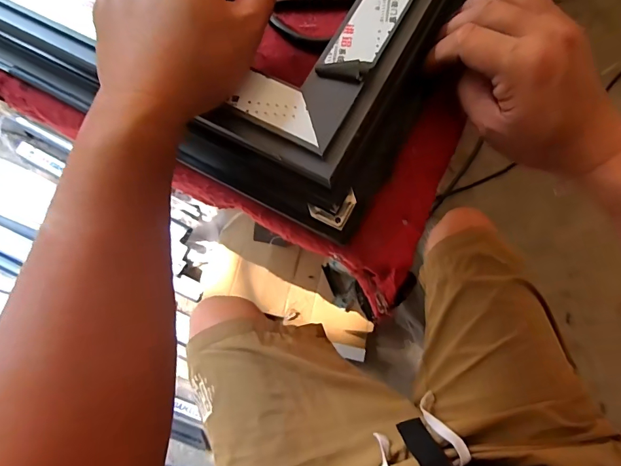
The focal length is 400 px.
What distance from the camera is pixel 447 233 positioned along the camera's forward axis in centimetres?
58.1

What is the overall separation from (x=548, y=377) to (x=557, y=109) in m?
0.36

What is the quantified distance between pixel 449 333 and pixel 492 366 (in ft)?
0.22

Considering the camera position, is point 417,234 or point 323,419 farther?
point 323,419

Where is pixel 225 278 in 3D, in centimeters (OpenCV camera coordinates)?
(-23.2, 12.3, 113.8)

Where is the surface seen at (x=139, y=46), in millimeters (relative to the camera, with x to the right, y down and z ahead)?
(-100, -110, 237)

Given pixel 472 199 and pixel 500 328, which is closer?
pixel 500 328

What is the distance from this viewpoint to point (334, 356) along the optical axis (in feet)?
2.04

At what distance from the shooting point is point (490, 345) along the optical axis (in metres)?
0.50

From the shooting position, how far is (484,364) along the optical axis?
1.643 ft

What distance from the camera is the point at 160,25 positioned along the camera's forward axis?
233 millimetres

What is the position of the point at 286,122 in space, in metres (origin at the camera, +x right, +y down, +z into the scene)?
(-0.016, -0.073, 0.266)

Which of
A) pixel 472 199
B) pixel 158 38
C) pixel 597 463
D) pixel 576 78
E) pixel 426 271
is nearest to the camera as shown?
pixel 158 38

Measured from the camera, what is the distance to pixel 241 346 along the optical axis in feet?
1.84

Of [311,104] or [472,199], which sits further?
[472,199]

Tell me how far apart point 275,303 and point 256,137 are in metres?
0.87

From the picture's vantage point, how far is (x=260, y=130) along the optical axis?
27.3cm

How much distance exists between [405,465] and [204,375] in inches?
10.91

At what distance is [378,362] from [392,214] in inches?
33.89

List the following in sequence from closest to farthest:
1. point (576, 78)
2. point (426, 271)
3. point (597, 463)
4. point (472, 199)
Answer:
1. point (576, 78)
2. point (597, 463)
3. point (426, 271)
4. point (472, 199)

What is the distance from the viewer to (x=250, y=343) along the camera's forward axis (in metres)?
0.56

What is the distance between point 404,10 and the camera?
0.28 meters

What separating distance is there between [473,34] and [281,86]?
0.455 feet
